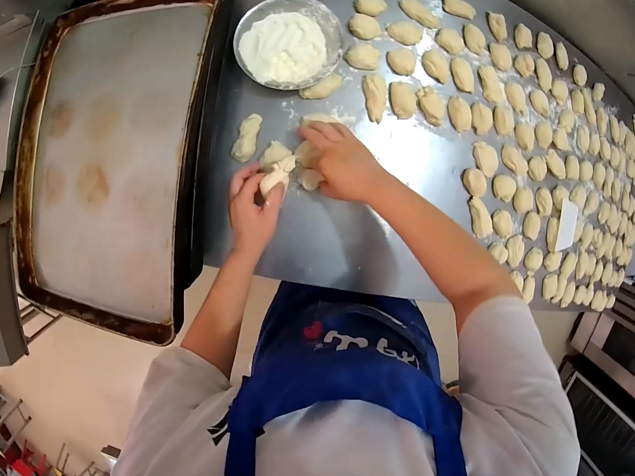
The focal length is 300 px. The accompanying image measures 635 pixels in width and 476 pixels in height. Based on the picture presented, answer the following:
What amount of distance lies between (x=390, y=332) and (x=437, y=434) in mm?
295

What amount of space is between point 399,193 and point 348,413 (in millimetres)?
290

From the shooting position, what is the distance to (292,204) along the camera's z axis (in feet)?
1.823

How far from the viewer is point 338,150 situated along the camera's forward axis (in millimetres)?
434

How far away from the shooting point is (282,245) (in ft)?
1.908

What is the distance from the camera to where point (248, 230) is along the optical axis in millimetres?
421

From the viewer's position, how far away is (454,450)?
0.177 meters

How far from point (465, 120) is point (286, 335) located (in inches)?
21.15

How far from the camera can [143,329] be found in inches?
17.03

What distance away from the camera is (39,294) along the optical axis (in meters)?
0.422

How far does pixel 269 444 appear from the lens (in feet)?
0.654

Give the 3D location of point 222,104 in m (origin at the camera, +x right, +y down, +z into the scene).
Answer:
(-0.183, -0.259, 0.523)

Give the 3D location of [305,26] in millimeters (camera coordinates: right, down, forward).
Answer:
(-18, -391, 457)

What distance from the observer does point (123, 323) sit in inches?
17.25

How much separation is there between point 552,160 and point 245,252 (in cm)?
70.7

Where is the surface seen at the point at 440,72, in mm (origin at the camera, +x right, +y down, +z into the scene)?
(241, -315, 480)

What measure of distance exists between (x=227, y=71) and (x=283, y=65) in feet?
0.402
